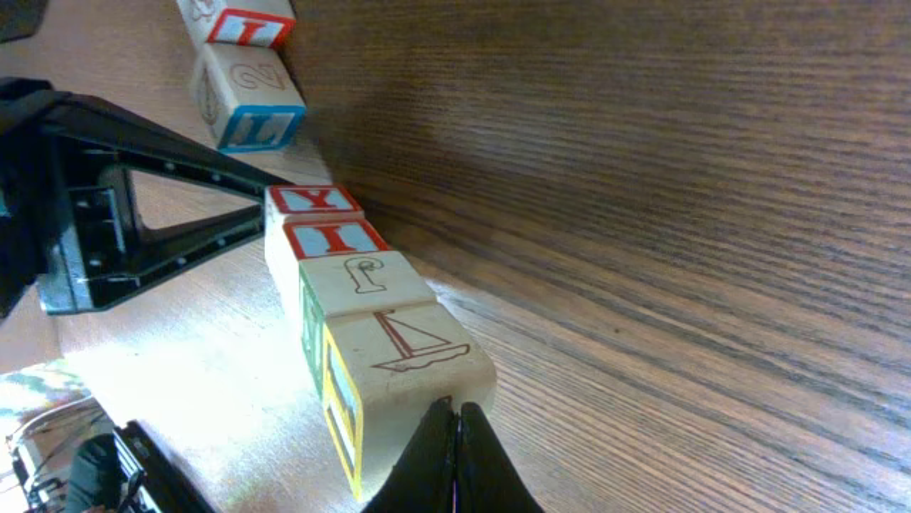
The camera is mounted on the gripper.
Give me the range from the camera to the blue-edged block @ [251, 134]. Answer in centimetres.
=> 19.0cm
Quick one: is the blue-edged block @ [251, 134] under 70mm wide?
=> yes
